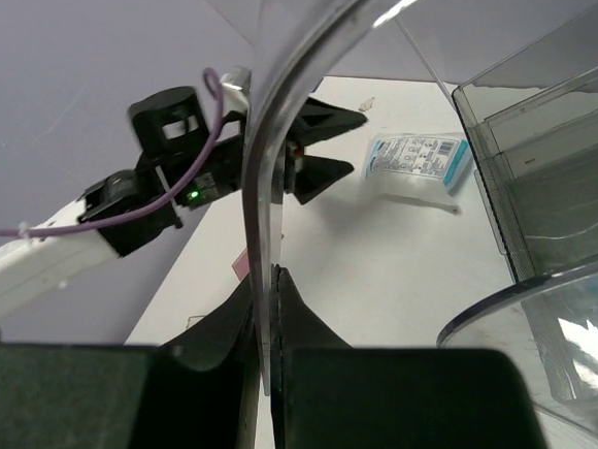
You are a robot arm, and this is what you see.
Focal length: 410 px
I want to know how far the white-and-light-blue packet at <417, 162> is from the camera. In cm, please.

about 47.9 centimetres

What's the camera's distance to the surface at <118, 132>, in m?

about 0.742 metres

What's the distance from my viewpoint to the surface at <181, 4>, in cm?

about 73.5 centimetres

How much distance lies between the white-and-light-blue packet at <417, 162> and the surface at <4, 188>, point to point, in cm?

about 66.8 centimetres

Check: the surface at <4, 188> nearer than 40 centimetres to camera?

nope

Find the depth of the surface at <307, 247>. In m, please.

about 0.603 metres

